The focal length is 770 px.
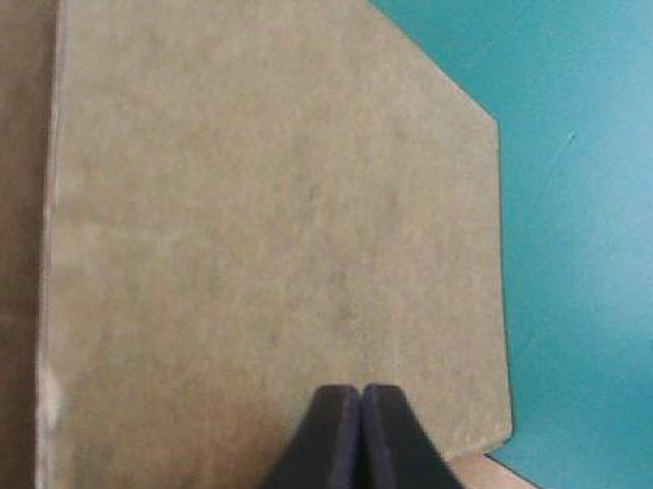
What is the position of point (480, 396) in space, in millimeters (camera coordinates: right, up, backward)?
(44, -43, -217)

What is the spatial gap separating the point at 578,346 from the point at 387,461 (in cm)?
15.6

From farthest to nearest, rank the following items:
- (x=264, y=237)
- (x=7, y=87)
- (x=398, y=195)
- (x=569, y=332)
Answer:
(x=569, y=332), (x=398, y=195), (x=264, y=237), (x=7, y=87)

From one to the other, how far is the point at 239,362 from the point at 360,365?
41mm

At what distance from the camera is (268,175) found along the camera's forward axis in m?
0.125

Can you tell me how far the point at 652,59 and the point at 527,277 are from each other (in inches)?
2.99

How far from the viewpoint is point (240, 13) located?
0.121 metres

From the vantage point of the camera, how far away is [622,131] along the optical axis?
23.4 cm

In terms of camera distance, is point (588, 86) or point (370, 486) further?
point (588, 86)

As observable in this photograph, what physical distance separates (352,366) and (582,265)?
11.6 centimetres

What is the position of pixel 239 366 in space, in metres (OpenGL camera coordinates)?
(-0.013, -0.018, -0.116)

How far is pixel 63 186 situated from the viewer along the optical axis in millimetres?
90

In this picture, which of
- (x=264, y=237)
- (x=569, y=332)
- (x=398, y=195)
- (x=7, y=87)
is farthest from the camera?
(x=569, y=332)

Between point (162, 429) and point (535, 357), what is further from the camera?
point (535, 357)

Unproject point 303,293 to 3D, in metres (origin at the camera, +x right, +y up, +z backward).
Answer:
(-0.004, -0.009, -0.133)

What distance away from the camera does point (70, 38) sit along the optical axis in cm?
9.2

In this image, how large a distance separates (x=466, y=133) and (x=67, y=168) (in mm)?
147

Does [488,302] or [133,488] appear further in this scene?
[488,302]

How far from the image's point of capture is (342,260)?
14.7 cm

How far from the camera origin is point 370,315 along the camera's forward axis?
0.156 meters

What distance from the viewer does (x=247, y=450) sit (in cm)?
11.6

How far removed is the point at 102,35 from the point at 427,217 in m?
0.107

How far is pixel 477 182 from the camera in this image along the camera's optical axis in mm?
225
